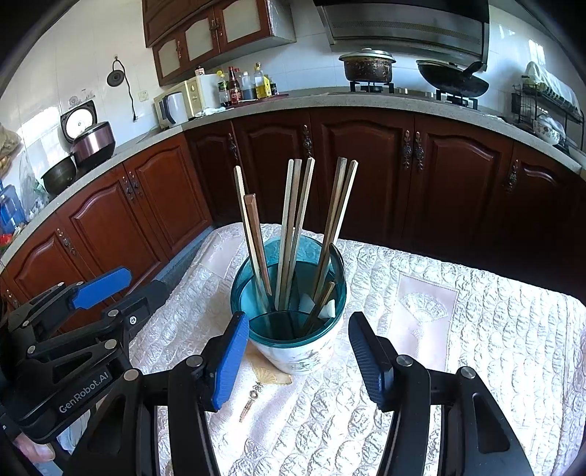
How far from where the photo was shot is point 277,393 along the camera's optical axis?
256mm

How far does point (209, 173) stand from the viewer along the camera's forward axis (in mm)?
1188

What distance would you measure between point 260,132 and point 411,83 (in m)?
0.884

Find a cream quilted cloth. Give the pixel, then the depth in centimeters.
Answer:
(456, 363), 23.2 centimeters

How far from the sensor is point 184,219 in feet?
4.129

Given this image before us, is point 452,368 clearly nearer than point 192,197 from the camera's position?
Yes

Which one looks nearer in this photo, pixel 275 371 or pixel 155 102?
pixel 275 371

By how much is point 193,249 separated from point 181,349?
1.206 meters

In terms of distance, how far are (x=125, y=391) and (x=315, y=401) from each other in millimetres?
243

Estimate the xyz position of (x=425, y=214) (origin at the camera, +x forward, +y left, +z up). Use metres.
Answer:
(0.800, -0.532, 0.191)

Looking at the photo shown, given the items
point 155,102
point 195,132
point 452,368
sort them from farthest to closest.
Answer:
point 155,102
point 195,132
point 452,368

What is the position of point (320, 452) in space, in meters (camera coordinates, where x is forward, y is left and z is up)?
(0.189, -0.029, -0.220)

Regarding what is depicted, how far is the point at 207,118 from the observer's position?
36.40 inches

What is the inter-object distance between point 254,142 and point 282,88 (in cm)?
62.1

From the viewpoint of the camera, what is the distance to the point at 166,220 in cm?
114.3

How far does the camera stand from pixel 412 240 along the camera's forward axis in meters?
0.913

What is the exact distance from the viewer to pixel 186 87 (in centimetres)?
98.5

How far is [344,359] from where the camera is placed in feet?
0.917
